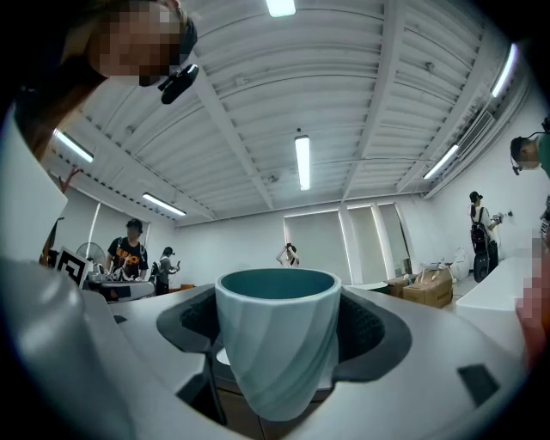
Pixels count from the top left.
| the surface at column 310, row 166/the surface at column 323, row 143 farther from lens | the surface at column 310, row 166 |
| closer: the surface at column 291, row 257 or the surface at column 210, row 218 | the surface at column 291, row 257 |
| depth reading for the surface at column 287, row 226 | 428 cm |
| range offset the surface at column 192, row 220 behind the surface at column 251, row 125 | 297 cm |
